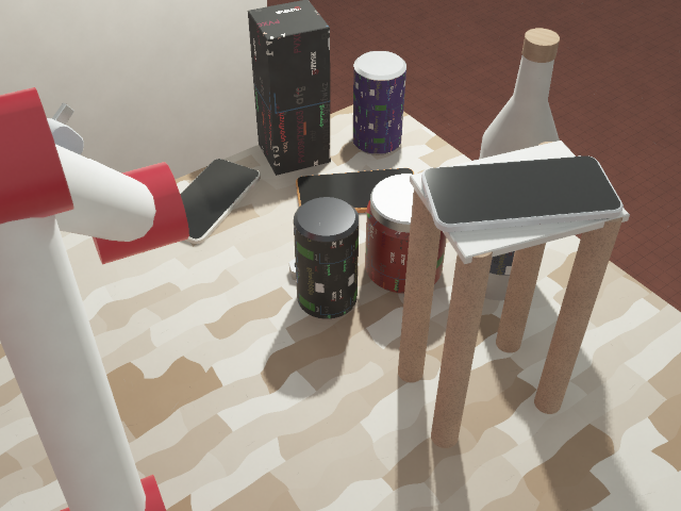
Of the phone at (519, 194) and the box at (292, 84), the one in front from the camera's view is the phone.
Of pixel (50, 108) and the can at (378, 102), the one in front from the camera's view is the can at (378, 102).
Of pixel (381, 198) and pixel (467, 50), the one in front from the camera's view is pixel (381, 198).
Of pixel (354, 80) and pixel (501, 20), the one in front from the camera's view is pixel (354, 80).
